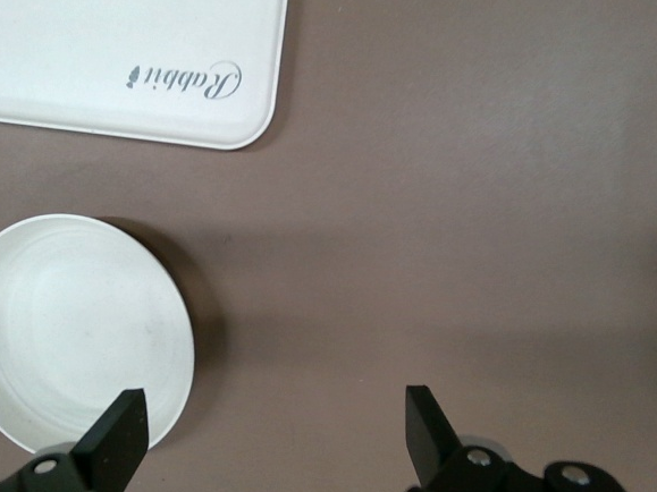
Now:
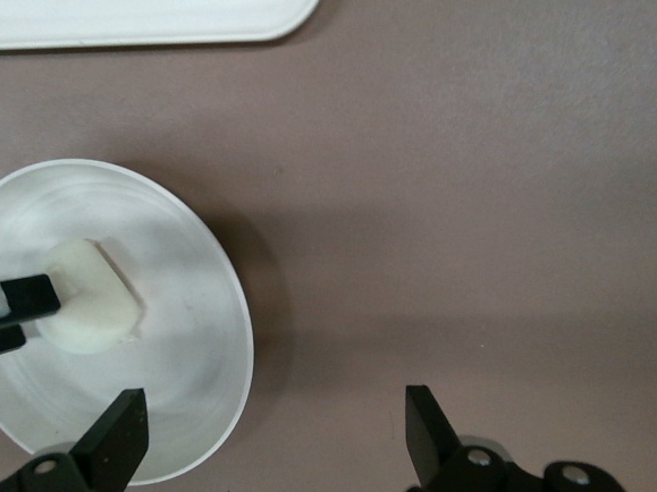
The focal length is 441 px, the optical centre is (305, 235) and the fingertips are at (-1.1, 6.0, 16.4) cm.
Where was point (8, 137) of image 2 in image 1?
[22, 190]
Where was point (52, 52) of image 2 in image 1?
[67, 132]
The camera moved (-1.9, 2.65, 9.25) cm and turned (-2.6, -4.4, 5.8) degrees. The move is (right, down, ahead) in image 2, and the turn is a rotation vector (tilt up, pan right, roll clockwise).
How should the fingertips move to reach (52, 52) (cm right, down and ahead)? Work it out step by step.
Same point in image 1: (67, 132)
Lens distortion: small
With the camera's turn undone = (67, 132) rotated by (2.6, 4.4, -5.8) degrees = (97, 137)
Parallax in y = 137 - 52 = 85 px
Pixels from centre = 137 - 235 = -98 px
Depth = (focal length * move down - pixels from centre * move ahead) / parallax = (441 * 2.65 - (-98) * 9.25) / 85 = (1168.65 - (-906.5)) / 85 = 2075.15 / 85 = 24.4 cm
Right of the camera: about -14.2 cm
Down from the camera: about -10.3 cm
Offset = (right, down, depth) - fingertips = (-14.2, -10.3, 24.4) - (-1.1, 6.0, 16.4) = (-13.1, -16.3, 8.0) cm
Would closing now pinch that exact spot? no
